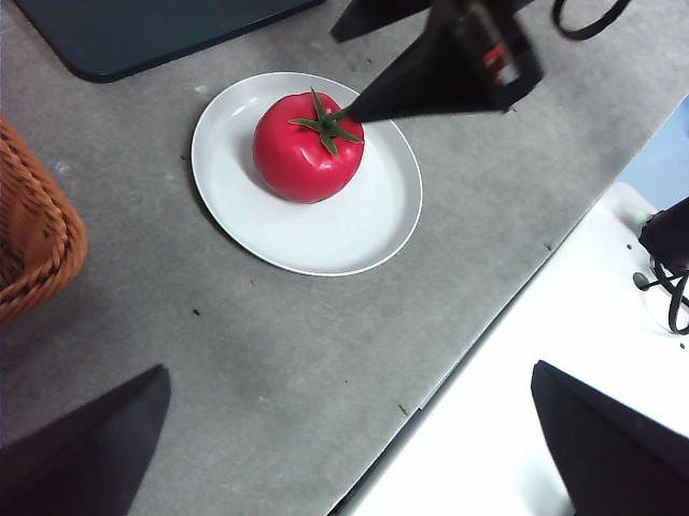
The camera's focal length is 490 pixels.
Query: Measured only along the gripper's pointing direction, how far away from the fingertips is the plate at (x=342, y=235)? Tell me briefly.
Result: Roughly 26.5 cm ahead of the tips.
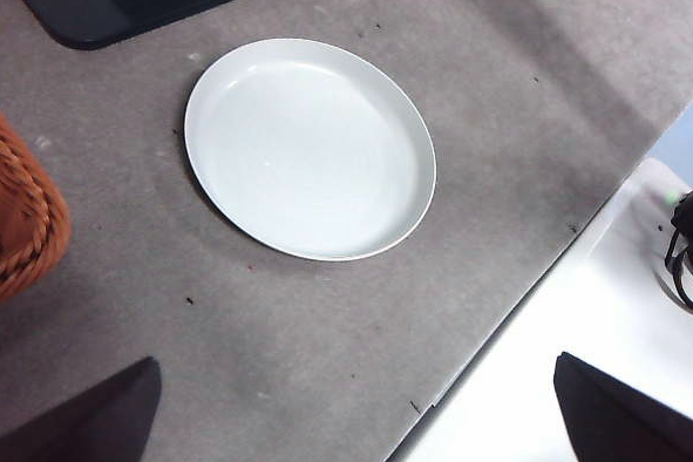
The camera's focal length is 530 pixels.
Query: Measured only along the gripper's pointing direction, how far away from the fingertips is the wicker basket at (x=20, y=208)? Tell me briefly.
Result: Roughly 14.8 cm ahead of the tips.
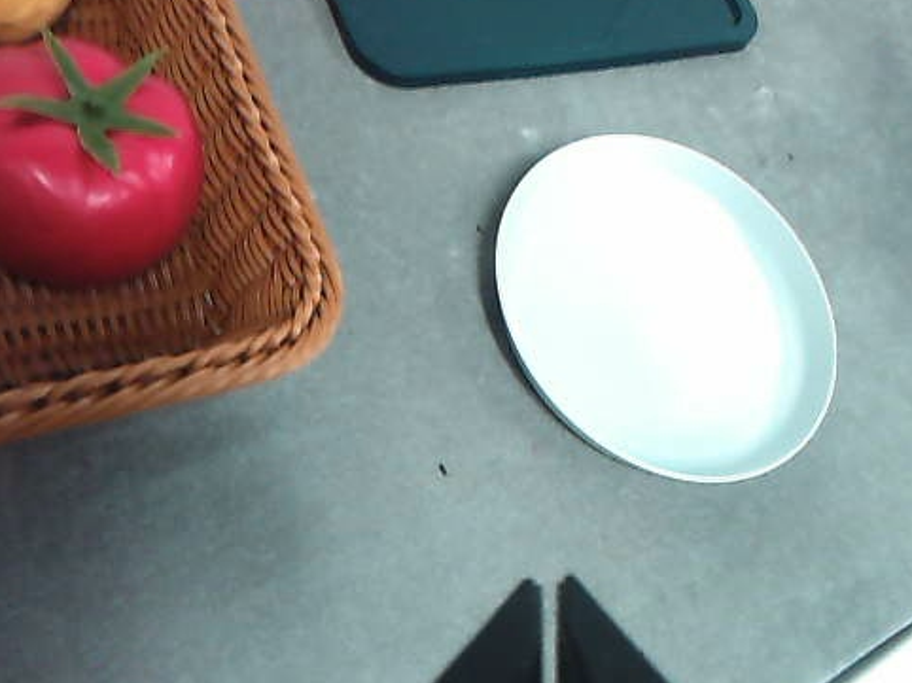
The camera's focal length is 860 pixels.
Query: Measured only along the gripper's pointing direction, how far away from the fingertips is the wicker basket at (x=31, y=358)? Tell me briefly.
Result: Roughly 18.3 cm ahead of the tips.
